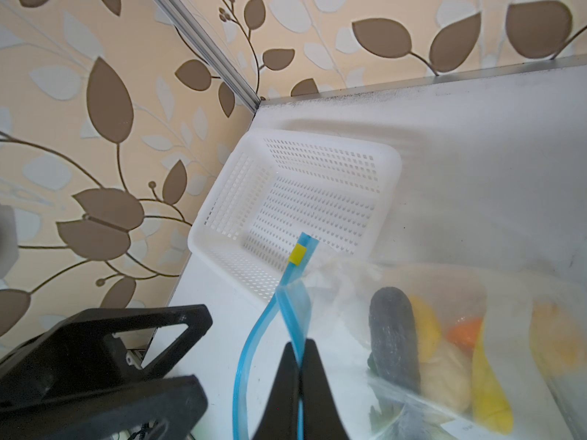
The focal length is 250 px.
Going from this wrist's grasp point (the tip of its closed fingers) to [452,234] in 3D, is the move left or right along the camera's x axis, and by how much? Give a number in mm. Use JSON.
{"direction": "right", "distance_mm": 224}

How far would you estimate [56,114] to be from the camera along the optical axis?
0.466 meters

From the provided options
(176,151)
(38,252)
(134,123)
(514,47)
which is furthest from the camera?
(176,151)

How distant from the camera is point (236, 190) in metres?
0.531

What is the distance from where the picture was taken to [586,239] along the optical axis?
0.884 feet

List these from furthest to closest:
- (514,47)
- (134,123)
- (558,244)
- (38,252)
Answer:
1. (134,123)
2. (38,252)
3. (514,47)
4. (558,244)

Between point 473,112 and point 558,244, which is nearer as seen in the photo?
point 558,244

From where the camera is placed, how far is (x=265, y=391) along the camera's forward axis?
40.9cm

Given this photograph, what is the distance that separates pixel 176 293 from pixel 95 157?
332 mm

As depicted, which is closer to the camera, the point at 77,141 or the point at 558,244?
the point at 558,244

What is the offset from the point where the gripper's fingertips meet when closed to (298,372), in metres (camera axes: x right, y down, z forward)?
(0.000, -0.002, -0.014)

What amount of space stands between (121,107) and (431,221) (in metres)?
0.648

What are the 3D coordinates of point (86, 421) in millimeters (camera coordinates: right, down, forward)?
(-70, 64, 88)

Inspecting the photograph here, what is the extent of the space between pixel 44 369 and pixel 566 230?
0.474 meters

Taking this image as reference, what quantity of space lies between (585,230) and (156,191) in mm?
768

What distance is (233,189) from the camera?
52.6cm

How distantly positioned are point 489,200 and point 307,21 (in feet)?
1.454

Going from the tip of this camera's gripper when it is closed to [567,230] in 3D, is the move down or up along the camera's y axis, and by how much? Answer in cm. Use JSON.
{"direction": "up", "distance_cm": 3.6}

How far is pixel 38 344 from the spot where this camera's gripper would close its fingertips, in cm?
13.8

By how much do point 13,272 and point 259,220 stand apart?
45.2 centimetres

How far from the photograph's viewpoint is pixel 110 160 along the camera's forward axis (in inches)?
21.29

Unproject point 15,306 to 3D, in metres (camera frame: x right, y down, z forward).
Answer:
(-0.511, 0.149, 0.474)

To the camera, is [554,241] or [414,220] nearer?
[554,241]

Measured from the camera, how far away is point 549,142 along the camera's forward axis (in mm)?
319

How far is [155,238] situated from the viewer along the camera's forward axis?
64.2 cm

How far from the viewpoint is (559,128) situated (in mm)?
319

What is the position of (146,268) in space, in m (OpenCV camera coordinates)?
(-0.370, 0.115, 0.639)
